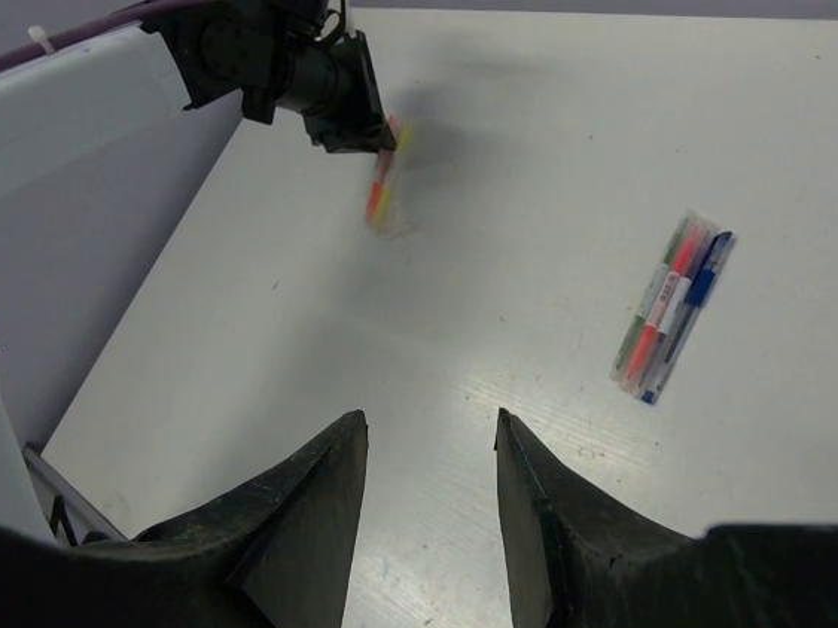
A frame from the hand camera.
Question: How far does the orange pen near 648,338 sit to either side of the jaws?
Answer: Roughly 15.9 cm to the right for the orange pen near 648,338.

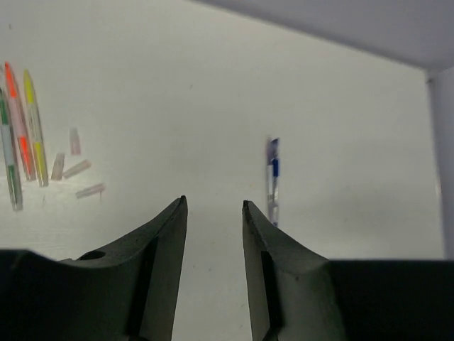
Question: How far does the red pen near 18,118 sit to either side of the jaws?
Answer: Roughly 25.0 cm to the left for the red pen near 18,118.

